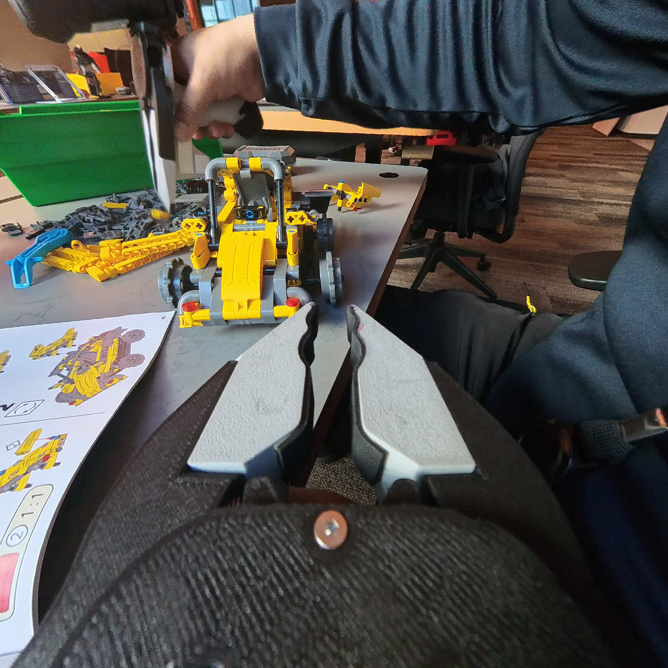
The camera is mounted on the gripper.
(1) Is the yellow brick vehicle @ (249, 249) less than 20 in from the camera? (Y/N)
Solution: Y
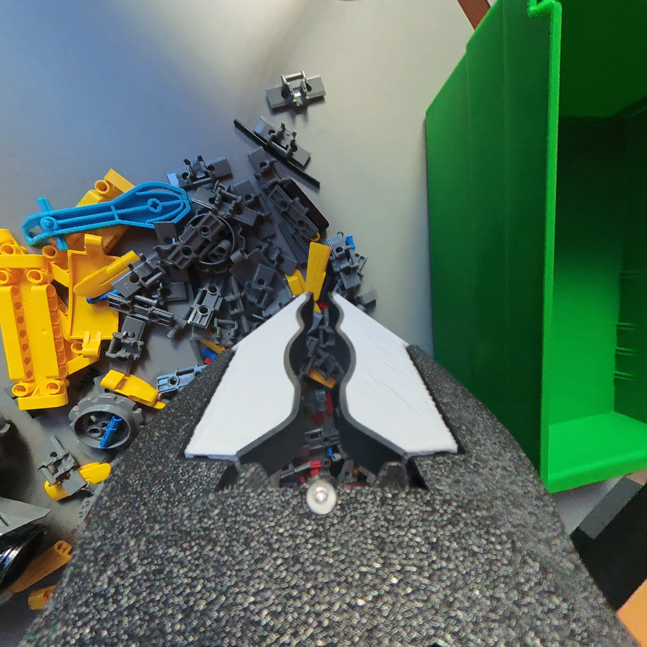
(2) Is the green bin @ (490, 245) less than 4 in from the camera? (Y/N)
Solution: N
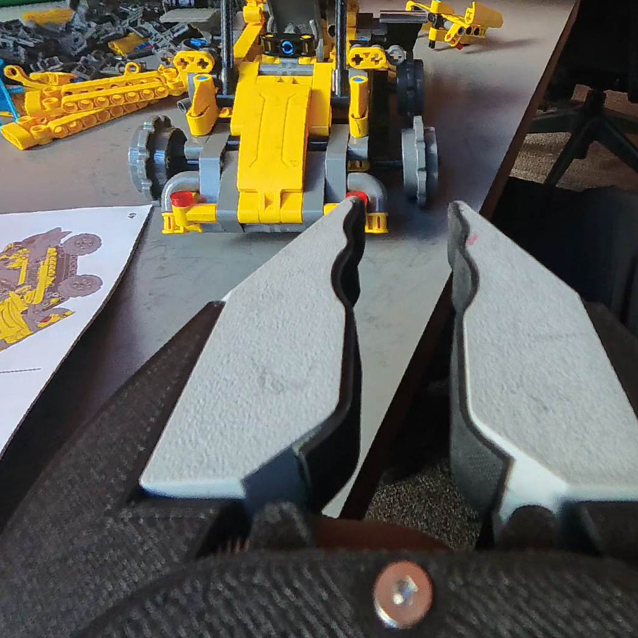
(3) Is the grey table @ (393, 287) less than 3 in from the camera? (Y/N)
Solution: N
